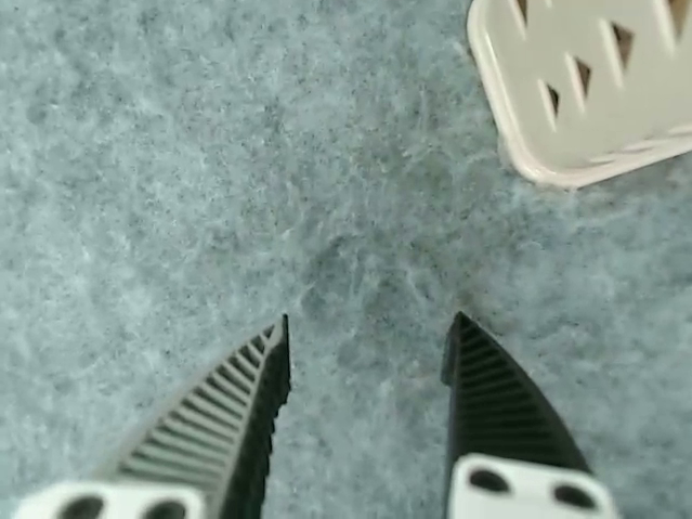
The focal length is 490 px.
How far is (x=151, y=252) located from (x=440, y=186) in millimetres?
96

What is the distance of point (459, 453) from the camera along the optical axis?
0.083 meters

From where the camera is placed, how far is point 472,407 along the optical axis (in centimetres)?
9.5

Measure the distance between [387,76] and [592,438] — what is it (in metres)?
0.130

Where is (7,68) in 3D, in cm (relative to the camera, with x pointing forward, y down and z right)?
(16.1, -6.3, -11.2)

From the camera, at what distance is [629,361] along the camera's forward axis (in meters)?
0.152

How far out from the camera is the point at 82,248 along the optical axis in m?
0.162

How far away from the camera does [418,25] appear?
0.152m

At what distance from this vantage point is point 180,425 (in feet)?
0.295

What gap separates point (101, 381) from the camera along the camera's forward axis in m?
0.161

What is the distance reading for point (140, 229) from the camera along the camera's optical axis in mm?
161

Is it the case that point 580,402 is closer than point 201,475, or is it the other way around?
point 201,475

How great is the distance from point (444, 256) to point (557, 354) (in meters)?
0.046

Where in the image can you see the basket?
(584, 96)

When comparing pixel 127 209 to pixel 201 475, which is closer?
pixel 201 475

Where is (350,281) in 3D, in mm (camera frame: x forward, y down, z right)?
(156, 7, 1)

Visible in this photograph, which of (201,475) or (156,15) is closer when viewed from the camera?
(201,475)

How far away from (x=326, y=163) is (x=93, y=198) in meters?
0.078
